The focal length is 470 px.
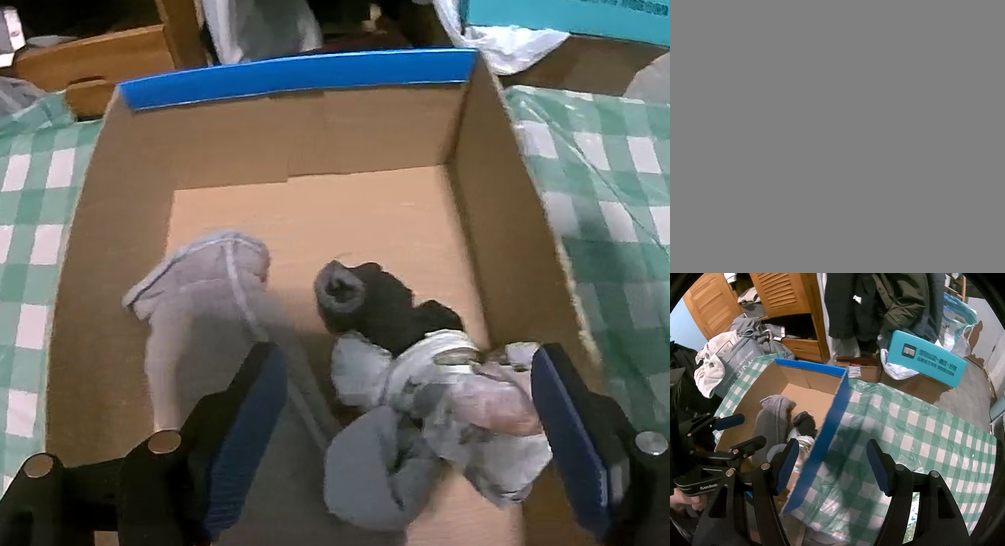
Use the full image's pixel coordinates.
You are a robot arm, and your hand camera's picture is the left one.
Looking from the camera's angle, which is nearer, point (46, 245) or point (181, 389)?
point (181, 389)

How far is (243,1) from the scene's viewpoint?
59.6 cm

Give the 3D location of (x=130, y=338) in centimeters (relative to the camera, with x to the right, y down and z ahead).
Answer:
(-12.1, 4.0, 25.2)

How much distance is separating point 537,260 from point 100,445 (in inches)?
9.09

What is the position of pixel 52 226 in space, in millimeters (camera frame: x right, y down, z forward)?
(-241, -32, 338)

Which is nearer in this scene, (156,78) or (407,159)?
(156,78)

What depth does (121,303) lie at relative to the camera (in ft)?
0.807

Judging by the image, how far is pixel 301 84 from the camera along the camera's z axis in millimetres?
256

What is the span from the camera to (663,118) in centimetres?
33.1

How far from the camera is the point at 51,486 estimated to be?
0.067 meters

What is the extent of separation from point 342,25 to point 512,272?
71.9cm

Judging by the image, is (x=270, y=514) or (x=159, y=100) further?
(x=159, y=100)

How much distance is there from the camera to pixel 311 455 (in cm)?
22.5

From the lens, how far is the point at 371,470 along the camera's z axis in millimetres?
191

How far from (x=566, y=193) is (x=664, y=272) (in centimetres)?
10.3

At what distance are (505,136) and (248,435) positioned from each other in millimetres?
193

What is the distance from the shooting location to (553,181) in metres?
0.306
